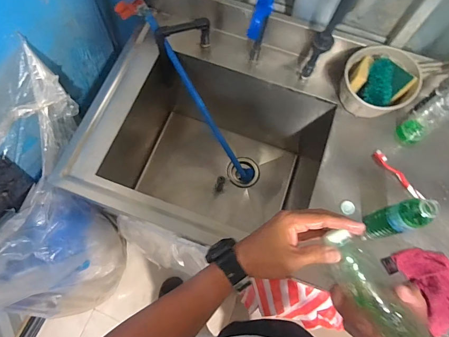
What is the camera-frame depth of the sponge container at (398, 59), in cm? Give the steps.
Opposite edges: (340, 82), (422, 82)
Real size parallel to the image plane ≈ 21.6 cm
Size in pixels = 422 - 340 = 82 px
Focal length ≈ 320 px
Depth = focal length × real size / size in pixels = 320 × 21.6 / 82 = 84.3 cm
